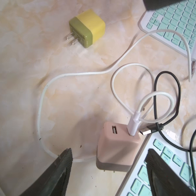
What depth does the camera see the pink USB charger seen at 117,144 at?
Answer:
The distance from the camera to the pink USB charger seen at 117,144 is 4.4 inches.
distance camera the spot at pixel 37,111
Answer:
From where the picture was taken, the spot at pixel 37,111 is about 6.3 inches away.
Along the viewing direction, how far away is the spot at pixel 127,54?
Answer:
By my estimate, the spot at pixel 127,54 is 7.6 inches from the camera.
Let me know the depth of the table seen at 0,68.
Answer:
The table seen at 0,68 has a depth from the camera of 6.8 inches.
